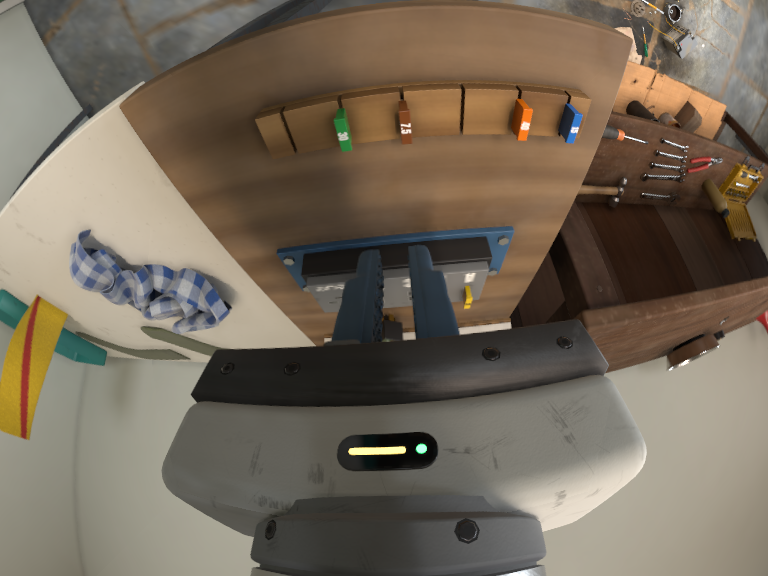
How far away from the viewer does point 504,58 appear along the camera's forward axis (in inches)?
4.40

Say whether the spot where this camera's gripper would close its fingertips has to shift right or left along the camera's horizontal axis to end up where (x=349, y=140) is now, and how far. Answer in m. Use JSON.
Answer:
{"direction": "left", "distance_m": 0.023}

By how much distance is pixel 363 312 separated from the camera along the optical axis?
11.1 cm

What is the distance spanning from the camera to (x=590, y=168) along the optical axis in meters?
0.593

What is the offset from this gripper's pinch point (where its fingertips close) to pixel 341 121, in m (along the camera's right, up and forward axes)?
(-0.026, 0.063, -0.040)

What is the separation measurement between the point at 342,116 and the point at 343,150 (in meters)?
0.018

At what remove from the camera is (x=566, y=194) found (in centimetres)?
19.5

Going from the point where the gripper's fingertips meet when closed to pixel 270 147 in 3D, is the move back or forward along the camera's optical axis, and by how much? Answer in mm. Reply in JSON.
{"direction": "back", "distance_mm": 19}

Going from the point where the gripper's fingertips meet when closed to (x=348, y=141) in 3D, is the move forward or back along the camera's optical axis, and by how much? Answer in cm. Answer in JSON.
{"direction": "back", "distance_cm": 3.0}

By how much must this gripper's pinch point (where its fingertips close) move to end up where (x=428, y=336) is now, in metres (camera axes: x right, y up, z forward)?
(0.008, -0.029, -0.067)

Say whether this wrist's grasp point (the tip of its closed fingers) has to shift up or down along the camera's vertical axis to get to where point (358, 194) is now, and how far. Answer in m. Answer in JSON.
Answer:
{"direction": "up", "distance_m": 0.051}

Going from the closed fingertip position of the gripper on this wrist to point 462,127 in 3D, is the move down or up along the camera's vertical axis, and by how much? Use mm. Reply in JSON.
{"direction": "up", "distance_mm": 72}

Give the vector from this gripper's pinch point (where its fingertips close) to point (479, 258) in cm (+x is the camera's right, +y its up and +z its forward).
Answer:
(6.7, 0.9, 5.9)

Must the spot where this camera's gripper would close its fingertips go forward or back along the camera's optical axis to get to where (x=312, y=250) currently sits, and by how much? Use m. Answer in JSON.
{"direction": "forward", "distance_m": 0.079}

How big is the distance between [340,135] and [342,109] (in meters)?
0.014

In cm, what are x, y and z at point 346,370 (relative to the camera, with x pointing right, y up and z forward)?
(-0.9, -2.0, 7.1)

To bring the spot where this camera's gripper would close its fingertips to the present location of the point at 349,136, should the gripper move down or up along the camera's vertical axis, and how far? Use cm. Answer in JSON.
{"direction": "up", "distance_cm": 6.2}

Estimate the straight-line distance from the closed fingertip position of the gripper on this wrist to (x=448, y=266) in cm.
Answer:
7.7

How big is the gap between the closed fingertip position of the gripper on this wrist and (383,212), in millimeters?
67
